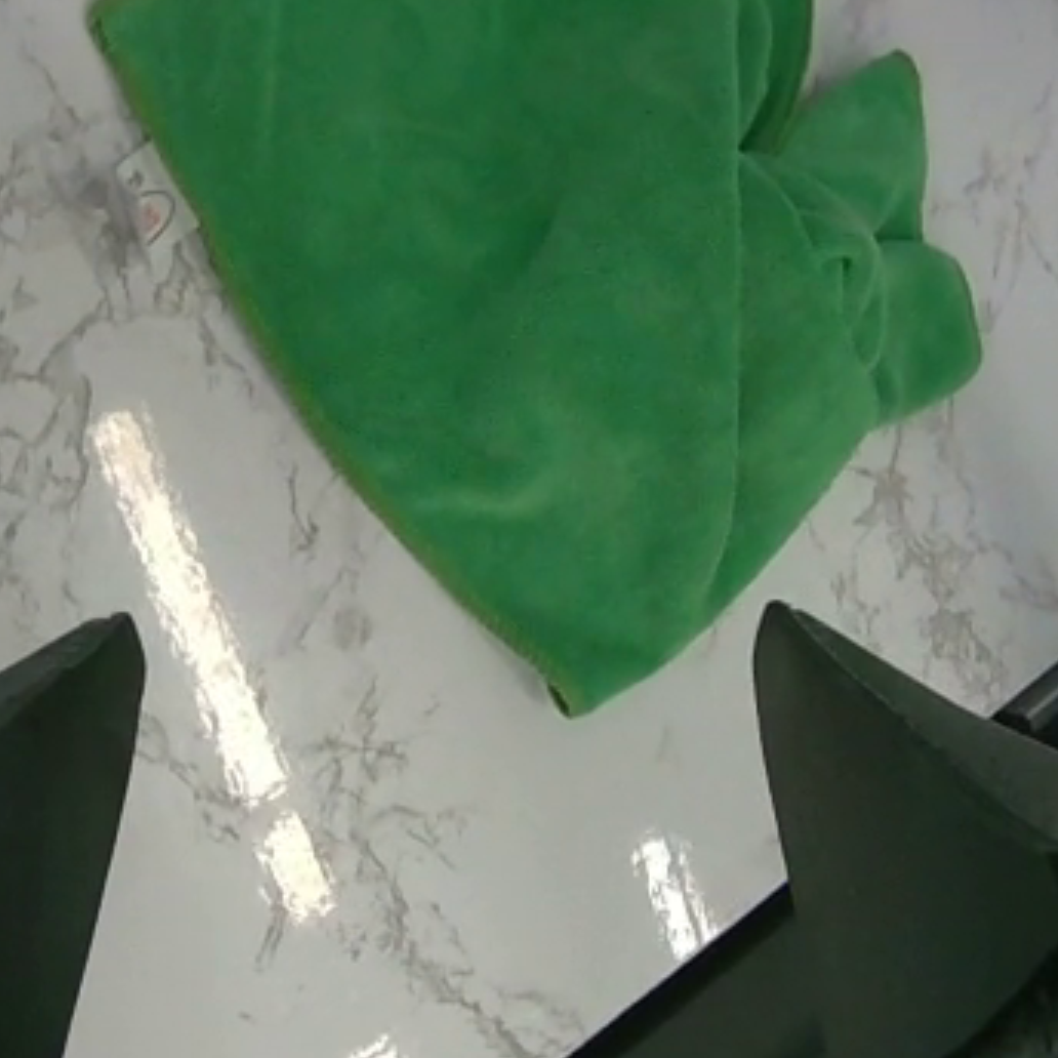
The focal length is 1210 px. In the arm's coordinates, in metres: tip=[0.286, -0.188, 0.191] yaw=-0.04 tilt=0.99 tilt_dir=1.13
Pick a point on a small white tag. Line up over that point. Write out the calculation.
Small white tag: pixel (167, 216)
Where the gripper would land: (79, 566)
Gap right in the picture ≈ 0.021 m
Gap up in the picture ≈ 0.091 m
Picture right, in the arm's axes = (cos(yaw), sin(yaw)) = (cos(-0.04), sin(-0.04)) = (0.999, -0.040)
Picture up, in the arm's axes = (-sin(yaw), cos(yaw)) = (0.040, 0.999)
Move = gap right × picture right + gap up × picture up = 0.021 × (0.999, -0.040) + 0.091 × (0.040, 0.999) = (0.025, 0.090) m
New position = tip + move = (0.286, -0.188) + (0.025, 0.090) = (0.311, -0.098) m
Length of the move = √(0.025² + 0.090²) = 0.093 m
Lined up before the move (within 0.02 m)? 0.093 ≥ 0.02, so no
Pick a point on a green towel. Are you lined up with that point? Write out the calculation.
Green towel: pixel (592, 299)
Where the gripper would land: (79, 566)
Gap right in the picture ≈ 0.135 m
Gap up in the picture ≈ 0.074 m
Picture right, in the arm's axes = (cos(yaw), sin(yaw)) = (cos(-0.04), sin(-0.04)) = (0.999, -0.040)
Picture up, in the arm's axes = (-sin(yaw), cos(yaw)) = (0.040, 0.999)
Move = gap right × picture right + gap up × picture up = 0.135 × (0.999, -0.040) + 0.074 × (0.040, 0.999) = (0.138, 0.069) m
New position = tip + move = (0.286, -0.188) + (0.138, 0.069) = (0.424, -0.119) m
Length of the move = √(0.138² + 0.069²) = 0.154 m
Lined up (within 0.02 m)? 0.154 ≥ 0.02, so no
